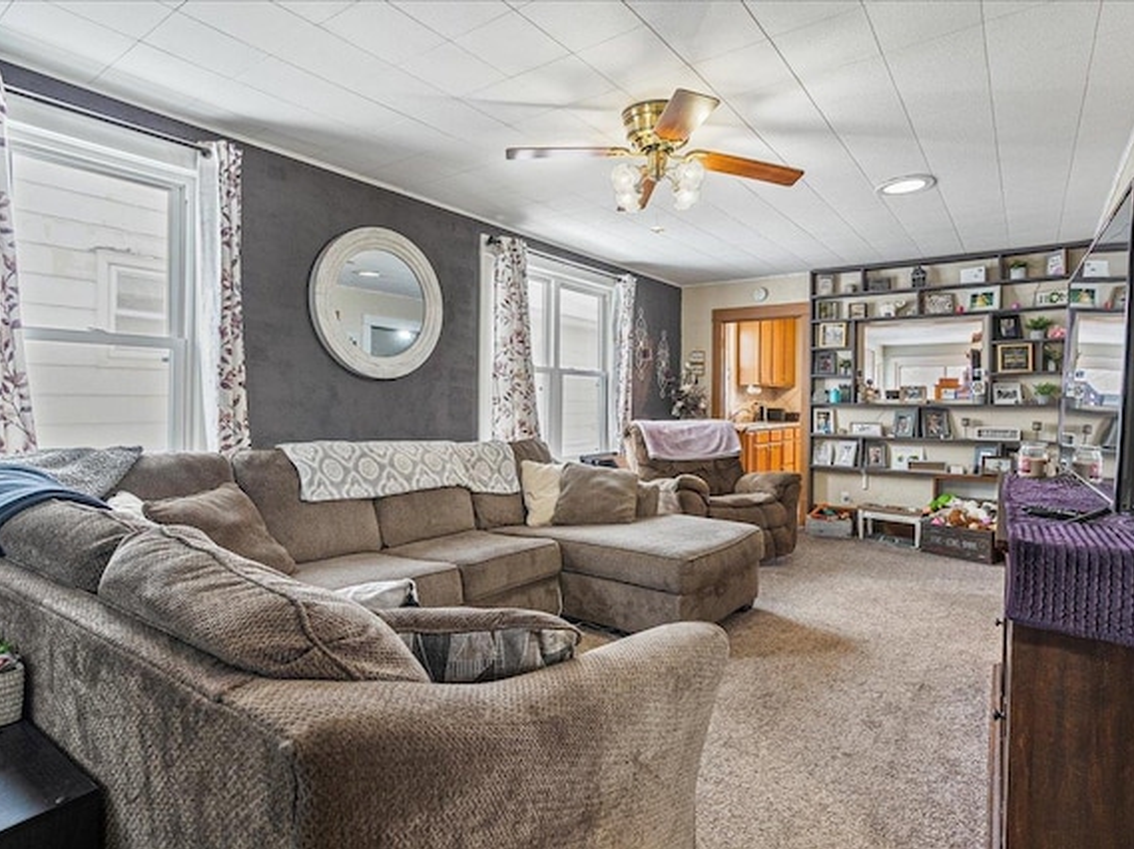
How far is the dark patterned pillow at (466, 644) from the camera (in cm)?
99.1
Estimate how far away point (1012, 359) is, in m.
5.16
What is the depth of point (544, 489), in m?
3.73
